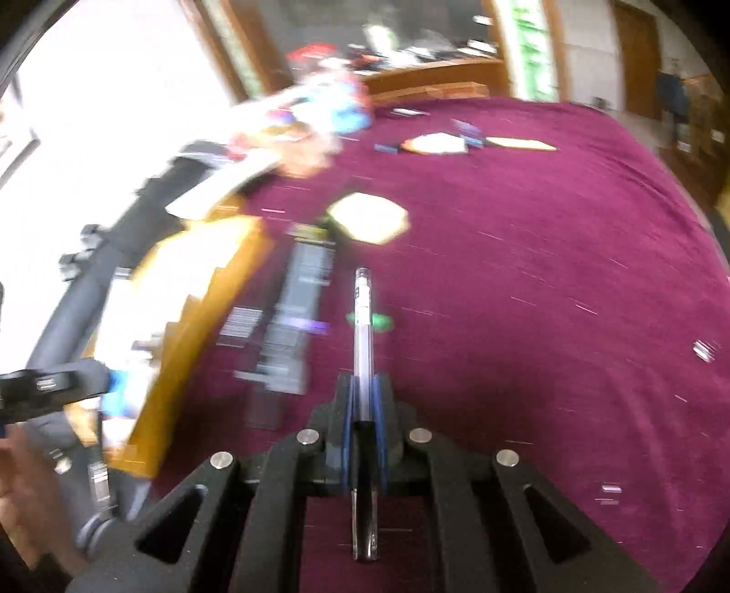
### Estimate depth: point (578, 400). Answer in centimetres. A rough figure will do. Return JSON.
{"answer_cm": 12}

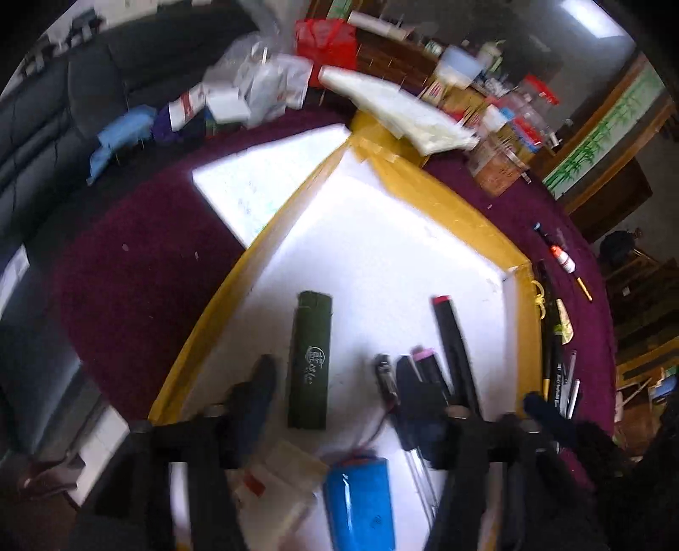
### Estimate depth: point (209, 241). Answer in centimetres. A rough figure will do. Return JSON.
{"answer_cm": 16}

